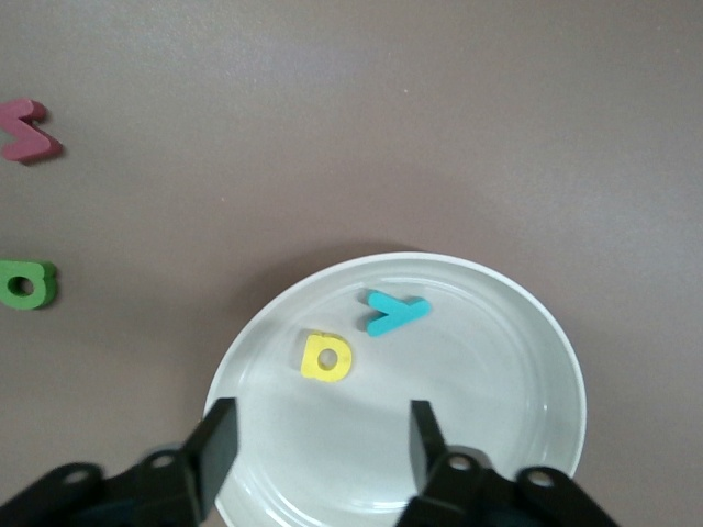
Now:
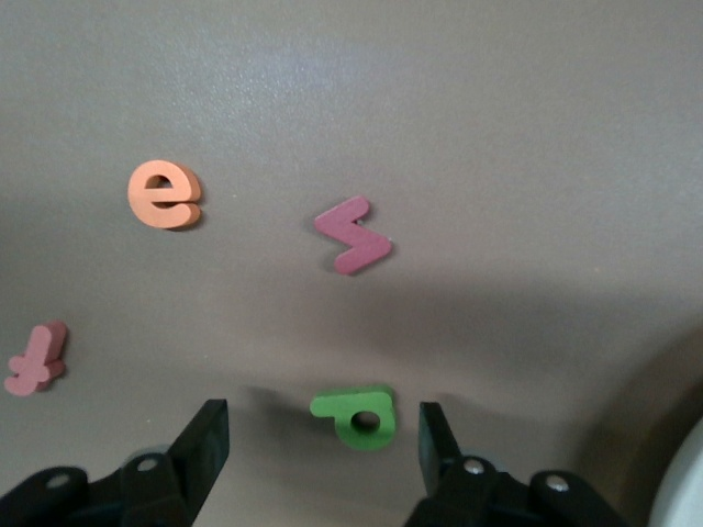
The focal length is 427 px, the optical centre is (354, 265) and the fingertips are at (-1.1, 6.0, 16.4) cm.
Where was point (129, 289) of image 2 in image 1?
out of view
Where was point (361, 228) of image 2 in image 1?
[29, 126]
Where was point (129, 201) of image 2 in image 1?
out of view
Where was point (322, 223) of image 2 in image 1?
out of view
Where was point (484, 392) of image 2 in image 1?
[131, 278]
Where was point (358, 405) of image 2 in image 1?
[15, 271]
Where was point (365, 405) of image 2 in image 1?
[21, 272]
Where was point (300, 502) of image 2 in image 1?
out of view
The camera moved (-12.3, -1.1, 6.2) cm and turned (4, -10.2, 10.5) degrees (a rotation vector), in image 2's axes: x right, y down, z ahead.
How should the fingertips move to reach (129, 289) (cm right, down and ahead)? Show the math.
Same point in image 1: out of view, so can't triangulate
Depth by eye ≈ 17.4 cm
Right of the camera = (x − centre x) × depth ÷ focal length = (129 − 354) × 17.4 ÷ 427 = -9.2 cm
Down from the camera = (y − centre y) × depth ÷ focal length = (289 − 265) × 17.4 ÷ 427 = 1.0 cm
From the fingertips = (right, down, depth) − fingertips = (-9.2, 1.0, 17.4) − (-1.1, 6.0, 16.4) = (-8.1, -5.0, 1.0) cm
Between the fingers? no
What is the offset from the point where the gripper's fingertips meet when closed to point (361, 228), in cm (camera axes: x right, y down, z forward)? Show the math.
Same point in image 1: (29, 126)
Lens distortion: small
Without the rotation = (29, 126) rotated by (-4, 10.2, -10.5) degrees = (125, 219)
Shift in x = 125 − 361 = -236 px
Pixels from centre = 125 − 354 = -229 px
Depth = (focal length × move right − pixels from centre × move ahead) ÷ shift = (427 × (-12.3) − (-229) × 6.2) ÷ (-236) = (-5252.1 − (-1419.8)) ÷ (-236) = -3832.3 ÷ (-236) = 16.2 cm
Right of the camera = (x − centre x) × depth ÷ focal length = (361 − 354) × 16.2 ÷ 427 = 0.3 cm
Down from the camera = (y − centre y) × depth ÷ focal length = (228 − 265) × 16.2 ÷ 427 = -1.4 cm
From the fingertips = (right, down, depth) − fingertips = (0.3, -1.4, 16.2) − (-1.1, 6.0, 16.4) = (1.4, -7.4, -0.2) cm
Between the fingers? no
